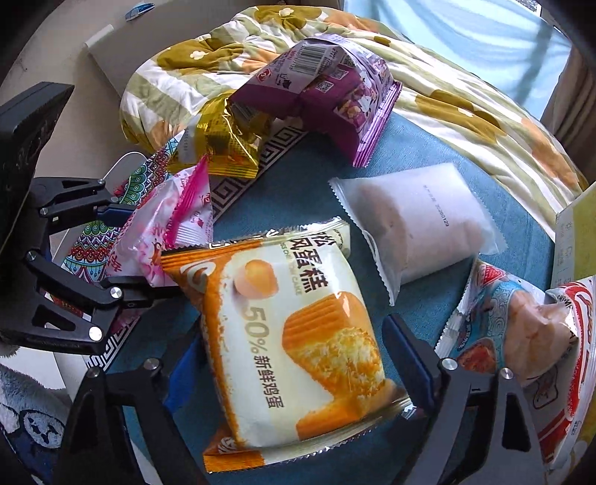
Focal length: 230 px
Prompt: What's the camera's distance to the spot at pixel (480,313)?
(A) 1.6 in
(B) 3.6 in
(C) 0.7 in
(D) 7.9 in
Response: (B) 3.6 in

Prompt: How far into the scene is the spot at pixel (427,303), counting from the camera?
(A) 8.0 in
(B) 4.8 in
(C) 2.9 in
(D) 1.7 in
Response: (B) 4.8 in

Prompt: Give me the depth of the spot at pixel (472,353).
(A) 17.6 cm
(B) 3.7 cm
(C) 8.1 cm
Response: (C) 8.1 cm

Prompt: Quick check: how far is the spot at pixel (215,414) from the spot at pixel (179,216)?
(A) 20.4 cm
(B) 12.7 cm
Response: (B) 12.7 cm

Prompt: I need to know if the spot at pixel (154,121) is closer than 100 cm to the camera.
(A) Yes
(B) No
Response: (A) Yes

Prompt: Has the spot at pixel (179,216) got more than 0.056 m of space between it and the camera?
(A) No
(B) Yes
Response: (B) Yes

